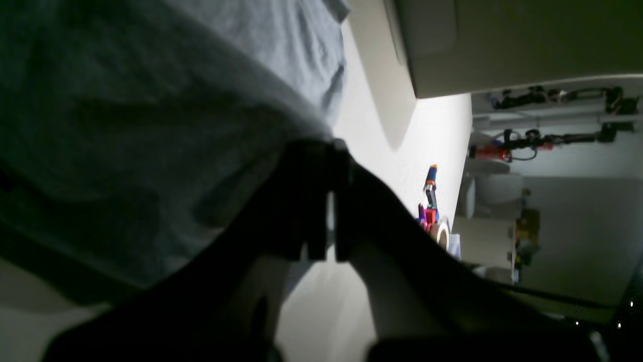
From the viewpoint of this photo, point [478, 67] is 23.3 inches away.
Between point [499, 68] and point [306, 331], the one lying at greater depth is point [499, 68].
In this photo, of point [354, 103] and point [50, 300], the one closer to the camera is point [50, 300].
